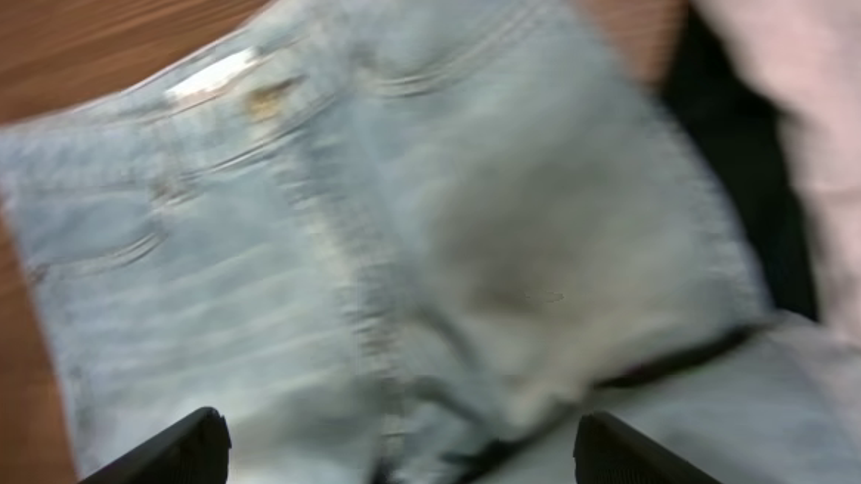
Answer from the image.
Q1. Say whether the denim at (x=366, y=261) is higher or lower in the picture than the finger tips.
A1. higher

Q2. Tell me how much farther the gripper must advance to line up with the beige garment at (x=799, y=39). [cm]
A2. roughly 14.0 cm

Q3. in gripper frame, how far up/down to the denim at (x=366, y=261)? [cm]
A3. down: 5.1 cm

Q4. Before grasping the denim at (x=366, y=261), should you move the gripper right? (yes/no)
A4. no

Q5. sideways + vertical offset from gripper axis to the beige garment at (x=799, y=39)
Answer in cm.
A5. right: 16.0 cm / up: 7.3 cm

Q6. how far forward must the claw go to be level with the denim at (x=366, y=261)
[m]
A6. roughly 0.193 m

